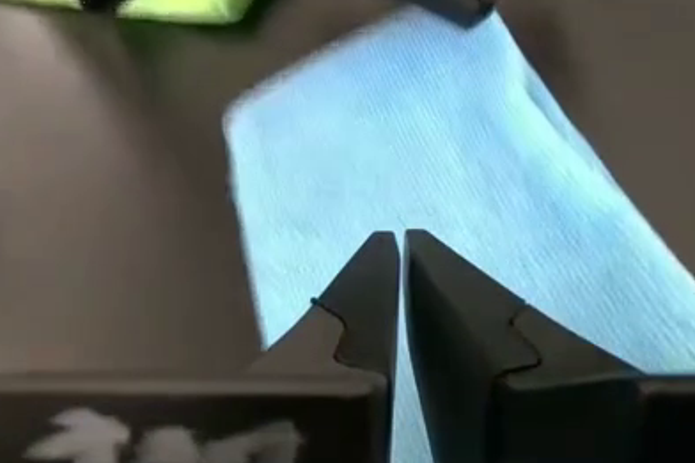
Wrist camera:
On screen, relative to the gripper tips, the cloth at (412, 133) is higher.
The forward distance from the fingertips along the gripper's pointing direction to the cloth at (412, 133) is 4 inches.
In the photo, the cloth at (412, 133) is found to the right of the gripper.
